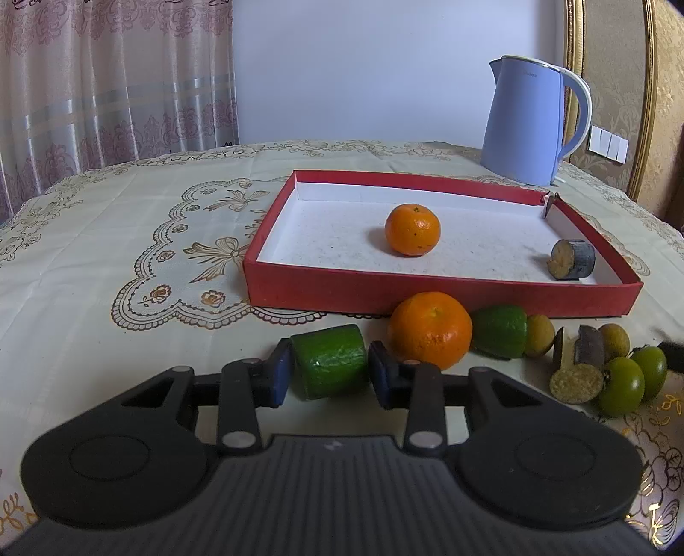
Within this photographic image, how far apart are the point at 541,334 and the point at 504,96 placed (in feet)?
1.57

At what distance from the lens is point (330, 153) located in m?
0.52

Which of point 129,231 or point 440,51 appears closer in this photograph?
point 129,231

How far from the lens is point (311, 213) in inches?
12.36

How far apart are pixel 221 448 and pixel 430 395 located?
55 mm

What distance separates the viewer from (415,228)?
0.23 metres

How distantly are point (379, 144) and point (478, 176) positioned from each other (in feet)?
0.76

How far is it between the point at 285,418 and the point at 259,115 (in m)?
1.27

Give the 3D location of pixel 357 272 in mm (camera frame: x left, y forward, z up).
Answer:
(-13, 176, -1)

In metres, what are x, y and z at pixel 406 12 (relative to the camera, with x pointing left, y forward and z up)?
(-0.249, 0.800, 0.881)

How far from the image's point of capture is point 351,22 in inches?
34.28

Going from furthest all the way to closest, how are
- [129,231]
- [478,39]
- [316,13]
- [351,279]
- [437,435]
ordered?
[316,13]
[478,39]
[129,231]
[351,279]
[437,435]

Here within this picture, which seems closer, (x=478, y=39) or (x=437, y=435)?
(x=437, y=435)

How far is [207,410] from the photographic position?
0.13m

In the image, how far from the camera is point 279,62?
3.325ft

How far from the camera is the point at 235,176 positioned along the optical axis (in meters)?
0.42

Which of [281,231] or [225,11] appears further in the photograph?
[225,11]

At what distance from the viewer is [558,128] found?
1.386 feet

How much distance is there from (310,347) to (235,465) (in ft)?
0.28

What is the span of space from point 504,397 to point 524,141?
530mm

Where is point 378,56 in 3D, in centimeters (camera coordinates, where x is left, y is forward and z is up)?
(-16.0, 92.7, 75.1)

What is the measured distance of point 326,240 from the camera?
0.887 feet

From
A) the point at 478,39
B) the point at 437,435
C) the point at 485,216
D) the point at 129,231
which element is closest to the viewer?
the point at 437,435
